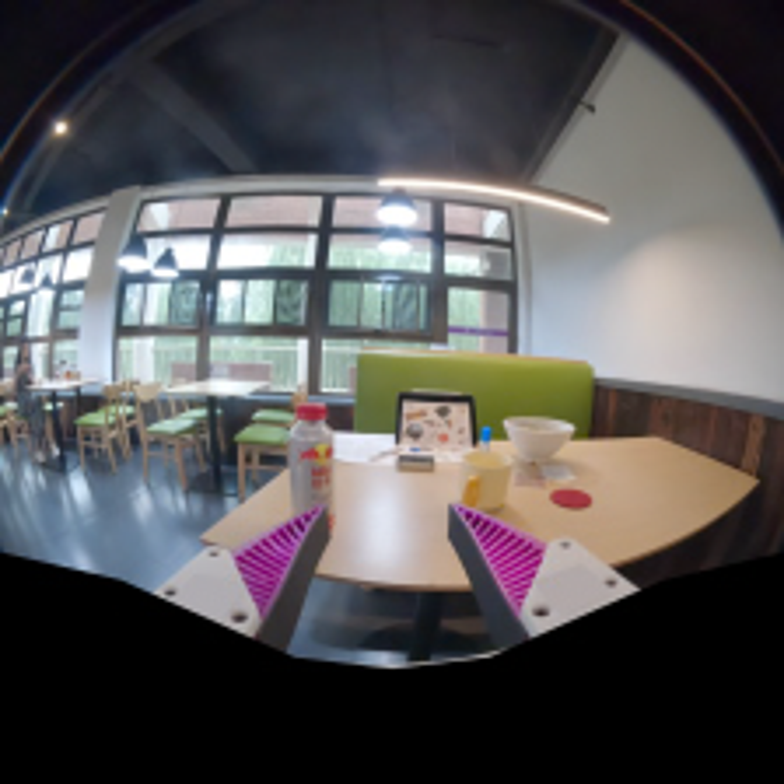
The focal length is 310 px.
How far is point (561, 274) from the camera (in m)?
2.23
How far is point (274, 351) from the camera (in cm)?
315.6
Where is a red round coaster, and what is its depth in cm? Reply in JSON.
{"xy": [572, 498], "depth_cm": 49.1}
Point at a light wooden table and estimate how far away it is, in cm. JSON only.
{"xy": [404, 526], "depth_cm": 45.0}
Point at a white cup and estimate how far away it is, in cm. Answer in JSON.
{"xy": [537, 442], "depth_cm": 71.1}
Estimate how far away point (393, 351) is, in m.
1.43
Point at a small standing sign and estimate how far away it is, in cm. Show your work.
Pixel: (435, 425)
Endpoints: (397, 420), (474, 420)
Apparent span = 474 − 397 = 77 px
Real span ≈ 24.3 cm
Depth = focal length × real span ÷ apparent span = 310 × 24.3 ÷ 77 = 97.8 cm
